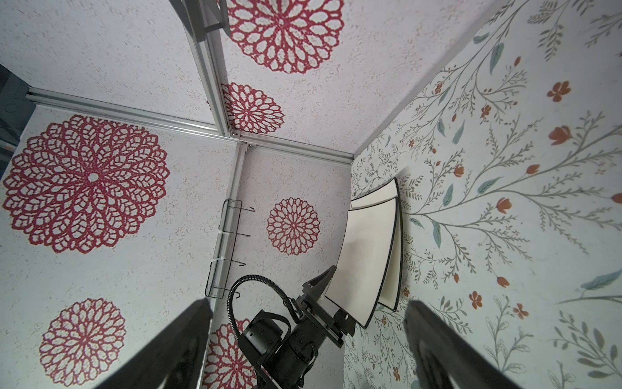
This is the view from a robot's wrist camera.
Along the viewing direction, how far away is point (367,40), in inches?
The depth is 15.1 inches.
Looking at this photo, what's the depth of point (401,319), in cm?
36.9 centimeters from the camera.
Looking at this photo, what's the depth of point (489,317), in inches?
The camera is 9.2 inches from point (489,317).
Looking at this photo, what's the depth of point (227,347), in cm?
Close to 57.2 centimeters.
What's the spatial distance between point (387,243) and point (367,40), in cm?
That's roughly 34.0 centimeters.
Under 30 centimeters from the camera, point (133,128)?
Nope.
